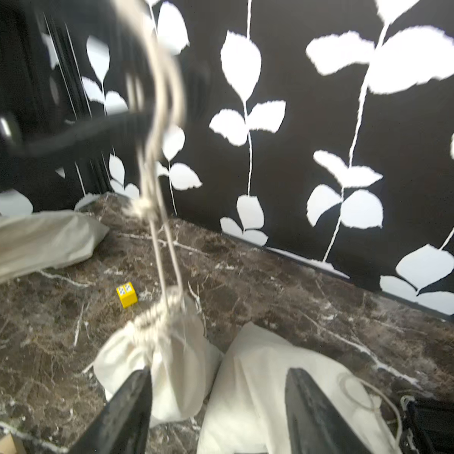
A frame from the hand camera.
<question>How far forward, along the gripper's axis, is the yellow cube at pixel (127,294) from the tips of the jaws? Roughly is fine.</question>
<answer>around 33cm</answer>
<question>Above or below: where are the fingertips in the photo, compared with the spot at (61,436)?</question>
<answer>above</answer>
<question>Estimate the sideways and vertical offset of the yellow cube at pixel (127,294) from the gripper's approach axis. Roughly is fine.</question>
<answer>left: 17cm / down: 23cm</answer>
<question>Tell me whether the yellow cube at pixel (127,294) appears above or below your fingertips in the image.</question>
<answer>above</answer>
